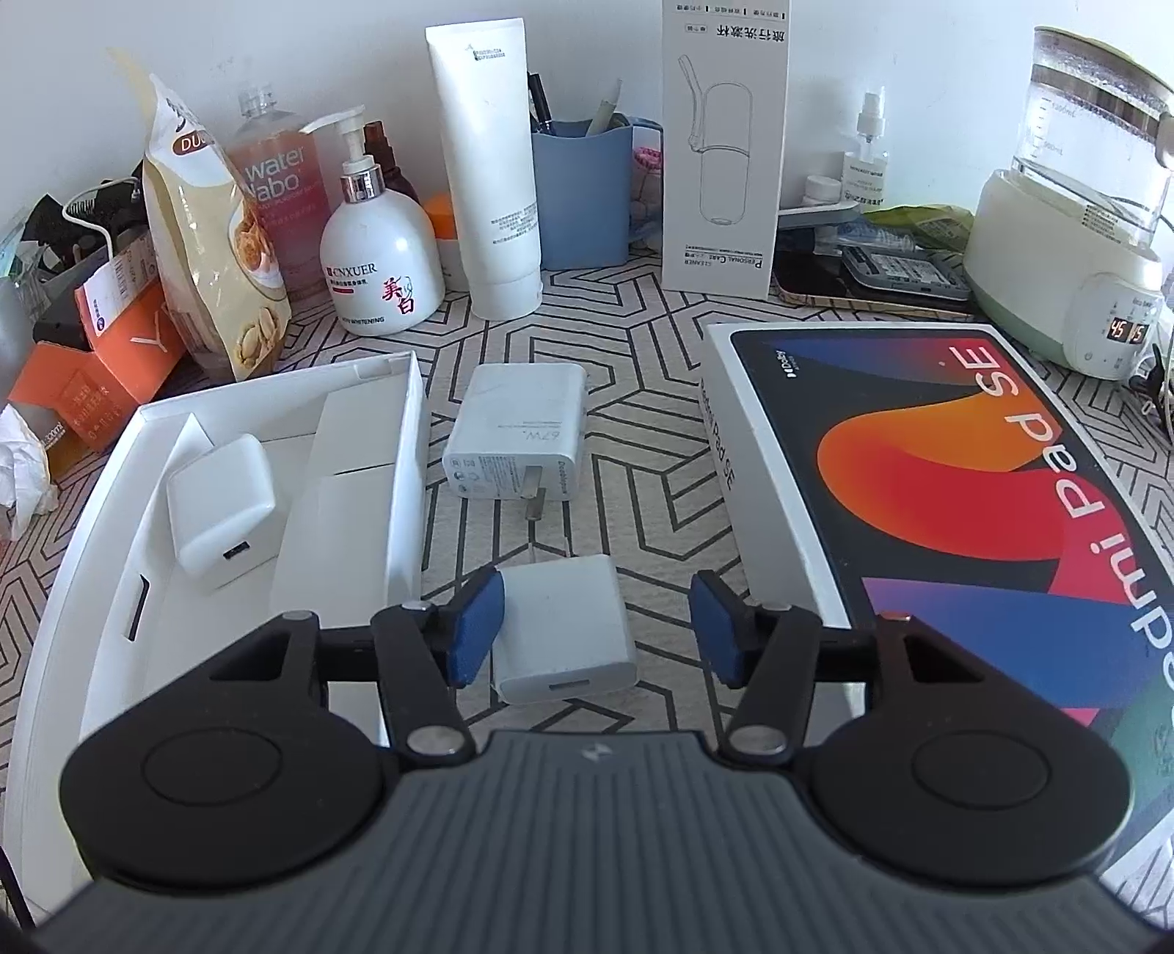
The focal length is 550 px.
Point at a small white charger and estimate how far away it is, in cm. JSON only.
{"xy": [515, 442], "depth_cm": 21.4}
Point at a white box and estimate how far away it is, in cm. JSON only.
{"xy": [723, 54], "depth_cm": 23.6}
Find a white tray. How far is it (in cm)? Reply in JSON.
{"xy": [185, 627], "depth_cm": 17.4}
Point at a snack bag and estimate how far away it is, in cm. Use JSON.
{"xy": [213, 249], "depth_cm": 22.2}
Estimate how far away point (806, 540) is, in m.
0.156
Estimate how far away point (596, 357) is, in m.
0.300
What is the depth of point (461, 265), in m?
0.348
